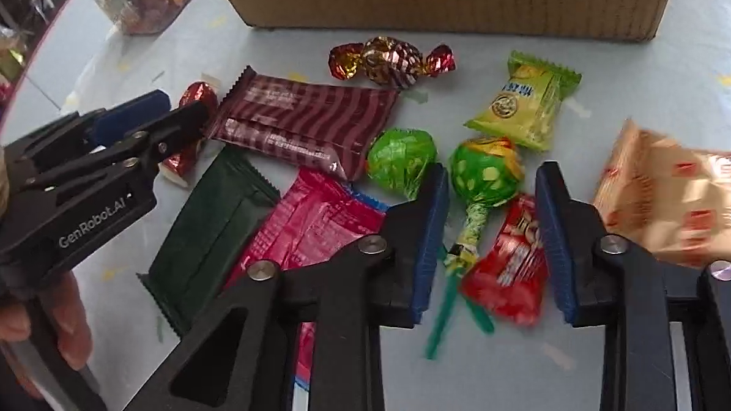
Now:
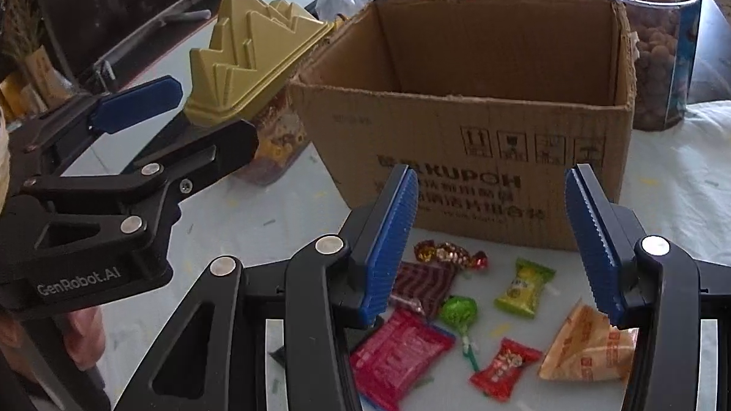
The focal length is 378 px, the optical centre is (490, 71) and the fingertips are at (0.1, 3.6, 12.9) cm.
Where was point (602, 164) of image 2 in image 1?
out of view
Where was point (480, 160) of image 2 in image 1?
out of view
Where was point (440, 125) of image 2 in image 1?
out of view
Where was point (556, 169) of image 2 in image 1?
out of view
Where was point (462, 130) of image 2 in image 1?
out of view
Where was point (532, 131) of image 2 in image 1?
out of view
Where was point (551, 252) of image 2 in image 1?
[570, 43]
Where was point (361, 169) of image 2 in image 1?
out of view
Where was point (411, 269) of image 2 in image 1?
[324, 95]
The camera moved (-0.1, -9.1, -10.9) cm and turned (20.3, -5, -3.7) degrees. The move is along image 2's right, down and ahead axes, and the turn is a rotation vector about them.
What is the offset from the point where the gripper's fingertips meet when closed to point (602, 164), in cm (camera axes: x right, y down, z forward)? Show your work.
Same point in image 1: out of view, so can't triangulate
Estimated depth ~ 19.8 cm
Right of the camera ~ 6.2 cm
Down from the camera ~ 5.1 cm
From the fingertips = (right, down, depth) - fingertips = (6.2, 5.1, 19.8) - (0.1, 3.6, 12.9) = (6.1, 1.5, 6.9) cm
Is that point where the fingertips would close? no
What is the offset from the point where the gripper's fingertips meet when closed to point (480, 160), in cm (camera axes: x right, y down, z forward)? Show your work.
Same point in image 1: out of view, so can't triangulate
Estimated depth ~ 22.0 cm
Right of the camera = (x - centre x) * depth / focal length = (480 - 490) * 22.0 / 378 = -0.6 cm
Down from the camera = (y - centre y) * depth / focal length = (160 - 71) * 22.0 / 378 = 5.2 cm
From the fingertips = (right, down, depth) - fingertips = (-0.6, 5.2, 22.0) - (0.1, 3.6, 12.9) = (-0.7, 1.6, 9.1) cm
Is that point where the fingertips would close? no
